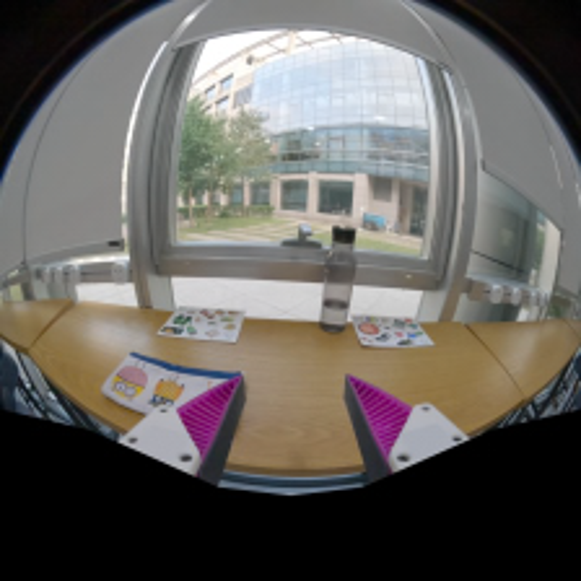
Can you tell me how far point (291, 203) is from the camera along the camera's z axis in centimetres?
60.5

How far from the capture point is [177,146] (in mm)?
522

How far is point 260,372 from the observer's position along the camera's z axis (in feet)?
1.35

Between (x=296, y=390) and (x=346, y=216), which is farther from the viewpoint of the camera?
(x=346, y=216)

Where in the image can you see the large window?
[312,143]

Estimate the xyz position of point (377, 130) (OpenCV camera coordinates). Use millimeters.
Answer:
(255, -469, 509)

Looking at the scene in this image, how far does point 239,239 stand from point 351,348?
1.405 feet

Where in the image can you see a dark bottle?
[341, 276]

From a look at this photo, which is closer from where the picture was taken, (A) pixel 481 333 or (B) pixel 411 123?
(B) pixel 411 123

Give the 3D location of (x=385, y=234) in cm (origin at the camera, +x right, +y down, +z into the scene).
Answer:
(28.5, -16.7, 63.2)

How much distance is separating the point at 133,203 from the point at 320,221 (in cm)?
54.8

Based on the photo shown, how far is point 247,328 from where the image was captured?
0.55 metres

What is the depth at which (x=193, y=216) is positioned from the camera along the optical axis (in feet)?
2.02

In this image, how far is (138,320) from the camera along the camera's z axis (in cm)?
53.4

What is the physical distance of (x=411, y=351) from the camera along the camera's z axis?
477 mm

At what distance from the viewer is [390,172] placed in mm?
560

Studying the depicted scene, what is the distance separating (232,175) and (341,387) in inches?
23.64

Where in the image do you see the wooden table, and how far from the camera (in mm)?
(291, 364), 439 mm

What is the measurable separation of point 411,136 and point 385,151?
0.12 meters

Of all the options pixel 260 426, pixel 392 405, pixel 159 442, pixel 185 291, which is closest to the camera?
pixel 159 442
